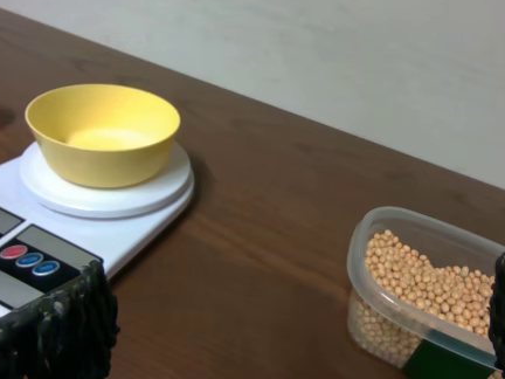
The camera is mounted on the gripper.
Should the robot shift its gripper right or left to make more space between the gripper and the pale yellow bowl at (103, 126)?

right

With the white scale at (20, 226) as the goal, is the required motion of the pale yellow bowl at (103, 126) to the left or to the right in the image?

left

The white scale at (20, 226) remains still. In the picture, must the pale yellow bowl at (103, 126) travel down or up to get to it?

down

Does a 19 centimetres forward stroke of the gripper leave the fingertips short of the pale yellow bowl at (103, 126)?

yes

Would 7 centimetres of travel straight ahead put the fingertips short of the white scale at (20, 226)?

yes

